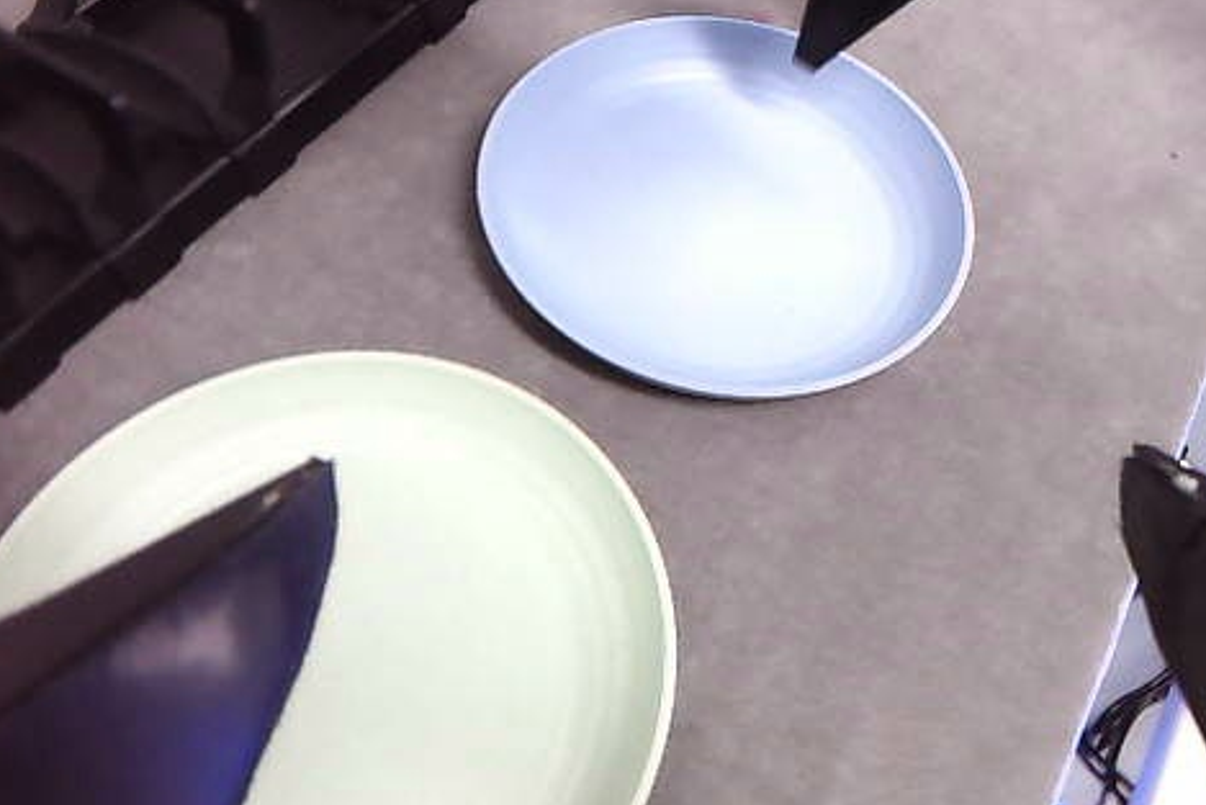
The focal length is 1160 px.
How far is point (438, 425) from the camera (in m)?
0.393
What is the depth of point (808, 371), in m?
0.445
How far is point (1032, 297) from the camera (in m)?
0.486
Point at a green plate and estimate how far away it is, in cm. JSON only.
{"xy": [482, 703], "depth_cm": 35.0}
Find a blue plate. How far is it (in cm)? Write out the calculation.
Pixel: (744, 227)
Endpoints: (495, 115), (952, 302)
Size in the image = sqrt((952 - 495)^2 + (302 - 115)^2) = 494 px
Physical size: about 20.1 cm
Depth = focal length * physical size / size in the image = 1160 * 20.1 / 494 = 47.2 cm
